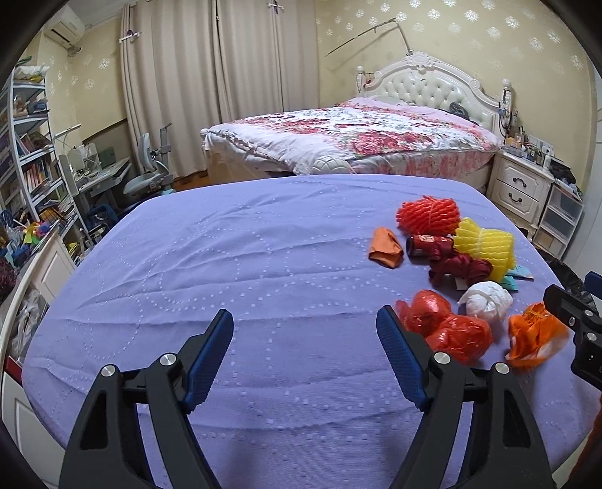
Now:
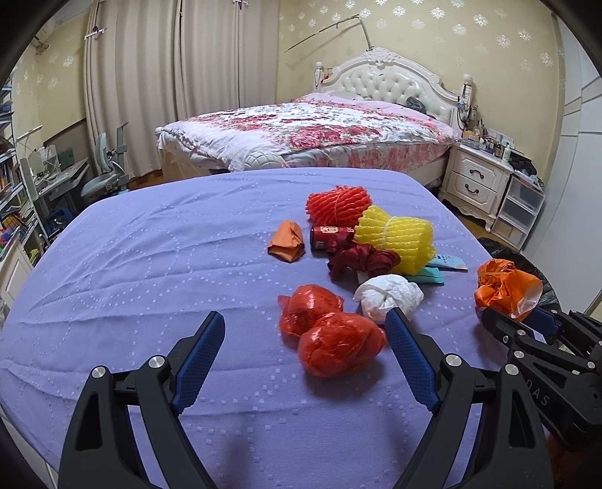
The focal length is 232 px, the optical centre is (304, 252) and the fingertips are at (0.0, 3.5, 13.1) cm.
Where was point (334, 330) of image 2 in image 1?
[463, 330]
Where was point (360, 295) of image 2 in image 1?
[466, 299]
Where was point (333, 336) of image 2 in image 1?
[462, 335]
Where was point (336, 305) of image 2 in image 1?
[449, 308]
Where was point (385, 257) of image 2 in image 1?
[484, 266]
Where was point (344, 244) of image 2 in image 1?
[448, 253]
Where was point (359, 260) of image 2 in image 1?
[462, 268]
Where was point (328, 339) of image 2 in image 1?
[458, 339]
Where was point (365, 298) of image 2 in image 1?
[471, 302]
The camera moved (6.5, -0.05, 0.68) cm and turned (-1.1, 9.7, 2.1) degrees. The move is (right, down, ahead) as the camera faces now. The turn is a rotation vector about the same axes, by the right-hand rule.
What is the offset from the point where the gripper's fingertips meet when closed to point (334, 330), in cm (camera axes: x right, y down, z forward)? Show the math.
Match in image 1: (463, 330)
Lens distortion: too large to triangulate
Estimated depth: about 12.5 cm
Right of the camera: about 1.7 cm
Down from the camera: about 4.4 cm
From the fingertips = (right, down, depth) - fingertips = (1.7, 4.4, 12.5) - (0.0, 3.5, 13.1) = (1.7, 0.9, -0.6) cm
Between the fingers? yes
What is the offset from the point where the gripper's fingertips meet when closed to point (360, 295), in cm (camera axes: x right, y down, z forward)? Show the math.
Match in image 1: (466, 299)
Lens distortion: too large to triangulate
Estimated depth: about 17.0 cm
Right of the camera: about 4.3 cm
Down from the camera: about 3.2 cm
From the fingertips = (right, down, depth) - fingertips = (4.3, 3.2, 17.0) - (0.0, 3.5, 13.1) = (4.3, -0.3, 3.9) cm
Between the fingers? no
